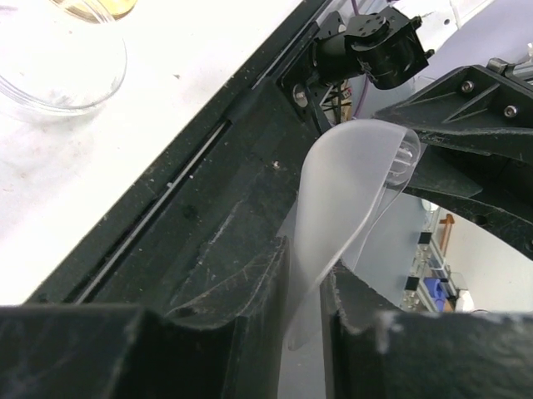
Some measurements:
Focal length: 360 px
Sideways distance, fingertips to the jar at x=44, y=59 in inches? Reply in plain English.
Just about 7.7 inches to the left.
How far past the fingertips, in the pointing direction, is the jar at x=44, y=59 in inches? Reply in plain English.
Something like 6.4 inches.
